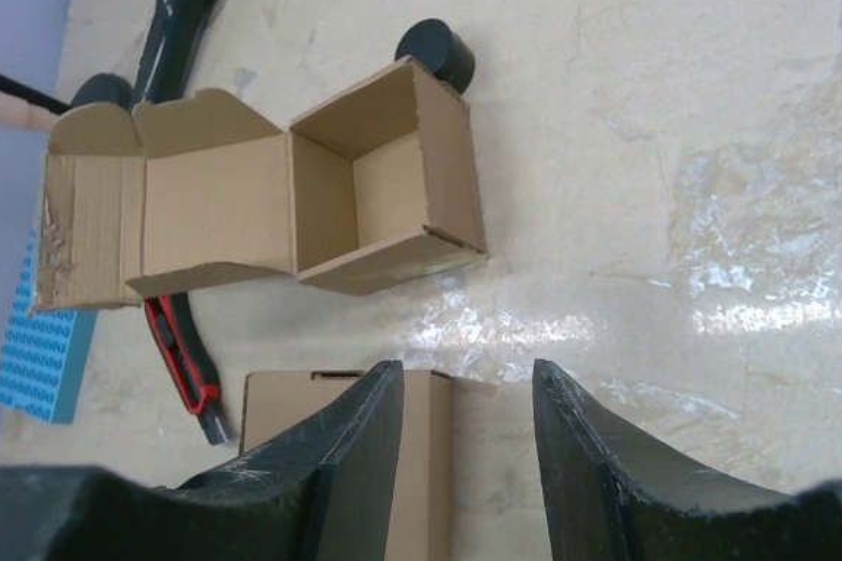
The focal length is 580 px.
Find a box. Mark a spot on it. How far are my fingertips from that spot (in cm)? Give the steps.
Where the fingertips would meet: pixel (465, 374), depth: about 14.9 cm
Box: pixel (181, 195), depth: about 37.7 cm
Forward = object depth - fingertip depth = 37.7 - 14.9 = 22.8 cm
Right of the fingertips: about -18.9 cm
Down from the fingertips: about -9.1 cm
Distance = sqrt(forward^2 + right^2 + down^2) = sqrt(22.8^2 + (-18.9)^2 + (-9.1)^2) = 31.0 cm
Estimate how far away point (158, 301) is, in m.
0.490
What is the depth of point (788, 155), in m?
0.283
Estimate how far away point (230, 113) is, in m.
0.359
